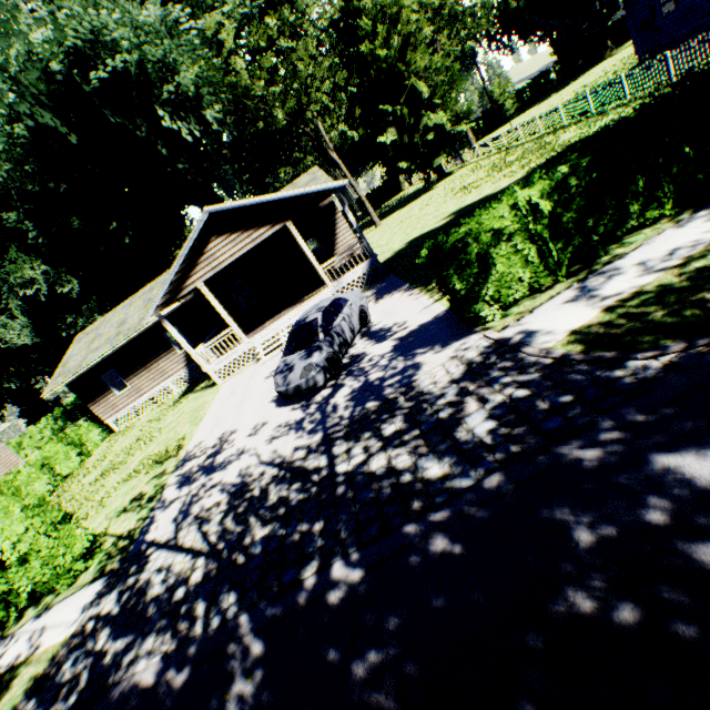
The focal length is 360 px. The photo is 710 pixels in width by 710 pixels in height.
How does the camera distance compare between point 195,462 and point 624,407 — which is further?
point 195,462

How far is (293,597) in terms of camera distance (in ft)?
15.9

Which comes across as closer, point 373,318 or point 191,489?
point 191,489

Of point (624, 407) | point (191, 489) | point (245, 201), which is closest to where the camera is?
point (624, 407)

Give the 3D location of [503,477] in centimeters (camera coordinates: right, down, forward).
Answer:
(189, 156, 452)

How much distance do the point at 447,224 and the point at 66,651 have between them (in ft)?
66.5

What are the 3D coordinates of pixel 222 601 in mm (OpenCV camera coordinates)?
(-2057, 3830, 5508)

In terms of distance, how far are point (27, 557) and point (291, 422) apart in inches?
271

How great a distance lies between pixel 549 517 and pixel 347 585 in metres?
2.59

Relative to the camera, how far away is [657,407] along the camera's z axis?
163 inches

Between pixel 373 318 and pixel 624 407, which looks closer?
pixel 624 407

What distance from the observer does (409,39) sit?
3281 centimetres

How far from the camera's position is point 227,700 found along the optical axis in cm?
418

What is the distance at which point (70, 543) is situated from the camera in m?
9.21

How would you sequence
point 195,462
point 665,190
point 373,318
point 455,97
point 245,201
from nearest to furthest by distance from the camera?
point 665,190 < point 195,462 < point 373,318 < point 245,201 < point 455,97

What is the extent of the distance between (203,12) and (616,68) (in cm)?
3857

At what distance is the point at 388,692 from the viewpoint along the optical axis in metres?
3.36

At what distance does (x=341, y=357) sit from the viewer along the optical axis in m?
10.8

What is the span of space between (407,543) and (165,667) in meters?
4.03

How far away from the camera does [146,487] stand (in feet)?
38.8

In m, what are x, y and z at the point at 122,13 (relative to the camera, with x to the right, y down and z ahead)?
(-16.91, -24.82, 25.83)

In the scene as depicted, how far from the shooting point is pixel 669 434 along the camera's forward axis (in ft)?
12.6

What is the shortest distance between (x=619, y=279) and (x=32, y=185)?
37777 mm
